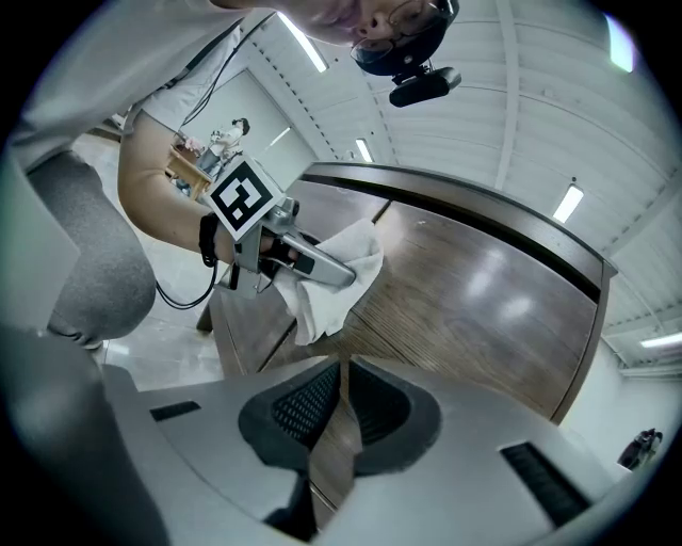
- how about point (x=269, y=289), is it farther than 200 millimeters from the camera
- yes
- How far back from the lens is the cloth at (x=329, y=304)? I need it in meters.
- approx. 0.210 meters
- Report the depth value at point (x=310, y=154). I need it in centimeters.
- approx. 381.8 centimeters
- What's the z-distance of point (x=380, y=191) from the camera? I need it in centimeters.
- approx. 32.2 centimeters
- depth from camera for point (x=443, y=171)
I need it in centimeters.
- approx. 236.5 centimeters
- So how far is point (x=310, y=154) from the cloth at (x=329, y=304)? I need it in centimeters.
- approx. 502.1 centimeters
